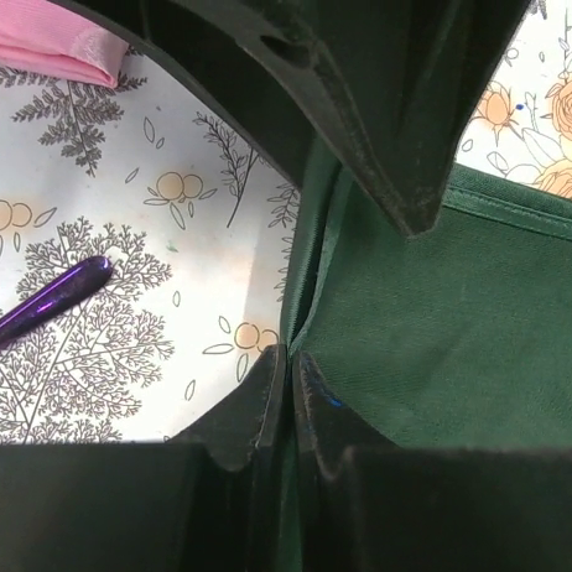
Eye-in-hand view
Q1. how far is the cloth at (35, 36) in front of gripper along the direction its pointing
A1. 8.5 cm

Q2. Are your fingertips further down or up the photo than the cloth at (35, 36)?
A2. Down

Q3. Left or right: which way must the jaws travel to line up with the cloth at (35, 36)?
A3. Left

